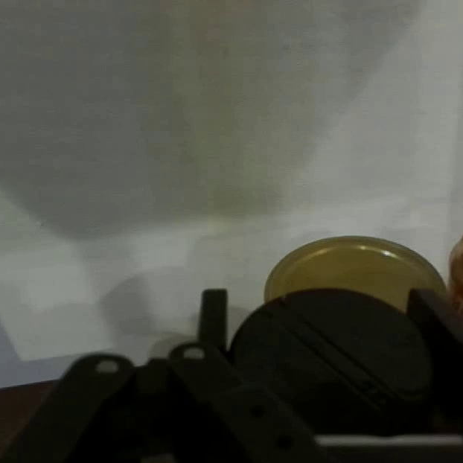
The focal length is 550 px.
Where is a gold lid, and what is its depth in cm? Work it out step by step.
Pixel: (366, 265)
Edges: (276, 266), (440, 277)
Size in pixels = sqrt((440 - 276)^2 + (277 - 266)^2) = 164 px
Physical size ≈ 6.7 cm
Distance from the camera = focal length * physical size / size in pixels = 550 * 6.7 / 164 = 22.5 cm
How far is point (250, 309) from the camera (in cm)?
47.1
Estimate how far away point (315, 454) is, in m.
0.08
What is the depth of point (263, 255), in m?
0.43
